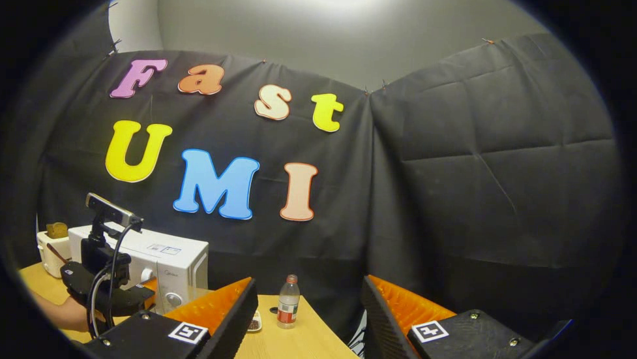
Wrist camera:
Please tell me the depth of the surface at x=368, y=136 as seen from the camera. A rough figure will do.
About 1.07 meters
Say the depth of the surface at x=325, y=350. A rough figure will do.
About 0.39 meters
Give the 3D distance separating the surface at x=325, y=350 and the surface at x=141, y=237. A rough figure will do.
About 0.67 meters
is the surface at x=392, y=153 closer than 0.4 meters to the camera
No
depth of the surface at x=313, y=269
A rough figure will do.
About 0.89 meters
